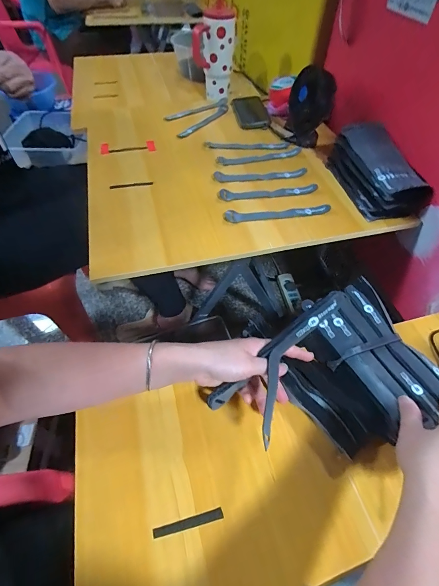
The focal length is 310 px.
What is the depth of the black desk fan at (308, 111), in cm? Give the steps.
Edges: (321, 67), (297, 145)
True size ≈ 19.7 cm
Size in pixels = √((321 − 297)² + (145 − 67)²) = 82 px
Distance = focal length × true size / size in pixels = 310 × 19.7 / 82 = 74.5 cm
